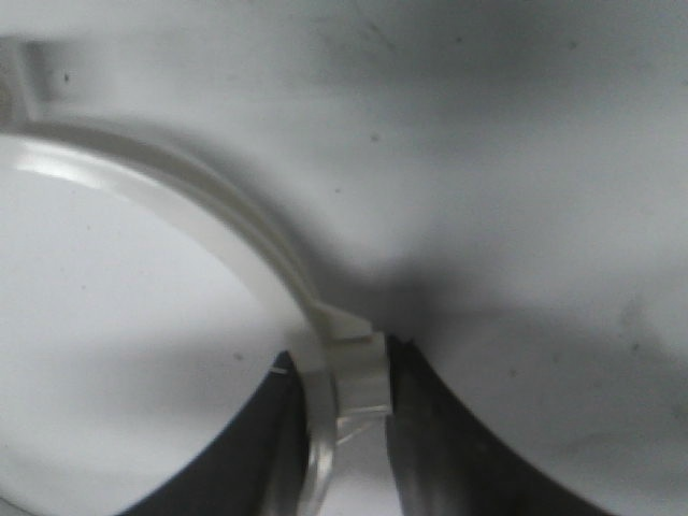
> Tell me whether the point at x=198, y=418 is closer to the camera than the point at x=361, y=141. Answer yes or no.
No.
> Give me the depth of the point at x=467, y=187. Use inches.
Approx. 4.5 inches.
> The point at x=376, y=196: how much farther than the point at x=283, y=478 (inches)?
Approx. 1.5 inches.
> What's the depth to the point at x=94, y=457 (inches)?
Approx. 5.6 inches.
> What's the camera depth reading for the point at x=431, y=361 (inches)?
Approx. 4.9 inches.
> Roughly how far is the point at x=361, y=141 from the point at x=376, y=196 in the actual scene (inches)?
Approx. 0.5 inches.
